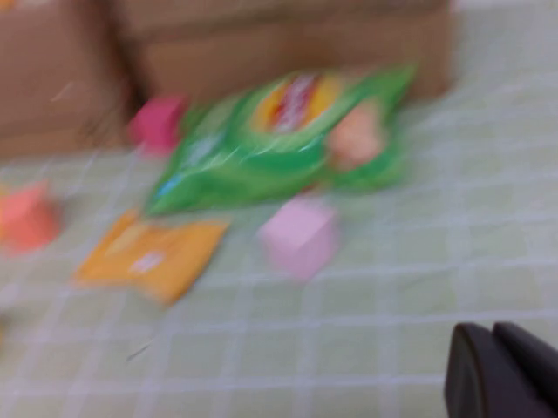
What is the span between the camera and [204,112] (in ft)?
1.540

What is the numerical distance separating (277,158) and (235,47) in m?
0.128

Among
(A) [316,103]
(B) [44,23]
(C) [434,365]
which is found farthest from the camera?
(B) [44,23]

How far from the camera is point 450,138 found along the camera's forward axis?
44.3 cm

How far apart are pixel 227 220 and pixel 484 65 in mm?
288

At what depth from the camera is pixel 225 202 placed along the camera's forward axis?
43.5 cm

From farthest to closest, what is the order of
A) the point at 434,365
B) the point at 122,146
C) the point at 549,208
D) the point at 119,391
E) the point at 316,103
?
the point at 122,146 → the point at 316,103 → the point at 549,208 → the point at 119,391 → the point at 434,365

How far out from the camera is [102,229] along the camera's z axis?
45.2 cm

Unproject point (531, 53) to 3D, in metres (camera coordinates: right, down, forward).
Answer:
(0.239, -0.157, 0.501)

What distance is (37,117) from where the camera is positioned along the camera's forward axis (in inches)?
20.65

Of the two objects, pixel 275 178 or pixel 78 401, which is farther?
pixel 275 178

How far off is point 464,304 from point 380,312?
0.051 meters

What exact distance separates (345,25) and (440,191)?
156 millimetres

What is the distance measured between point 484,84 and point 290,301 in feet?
0.925

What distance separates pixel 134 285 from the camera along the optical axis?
398mm

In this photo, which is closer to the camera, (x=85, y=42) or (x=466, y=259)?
(x=466, y=259)

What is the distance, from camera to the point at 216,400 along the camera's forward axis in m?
0.317

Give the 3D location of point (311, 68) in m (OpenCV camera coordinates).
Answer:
(0.030, -0.134, 0.466)

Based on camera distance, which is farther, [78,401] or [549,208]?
[549,208]

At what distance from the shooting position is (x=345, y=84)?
16.41 inches

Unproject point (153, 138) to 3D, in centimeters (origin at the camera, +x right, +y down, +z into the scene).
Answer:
(-11.9, -8.0, 51.1)

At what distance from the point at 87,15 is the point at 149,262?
0.722 ft

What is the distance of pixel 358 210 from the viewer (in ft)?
1.331
